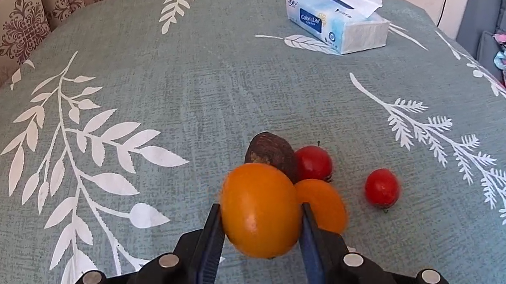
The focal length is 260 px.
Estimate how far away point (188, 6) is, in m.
0.363
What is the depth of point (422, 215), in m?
0.164
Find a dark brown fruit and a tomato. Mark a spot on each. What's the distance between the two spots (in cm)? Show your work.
Dark brown fruit: at (271, 150), depth: about 15.9 cm
Tomato: at (383, 188), depth: about 15.9 cm
Offset in the image plane: about 7.8 cm
Depth offset = 15.9 - 15.9 = 0.0 cm
Straight-line distance = sqrt(offset in the image plane^2 + depth offset^2) = sqrt(7.8^2 + 0.0^2) = 7.8 cm
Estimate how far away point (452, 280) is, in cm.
12.8
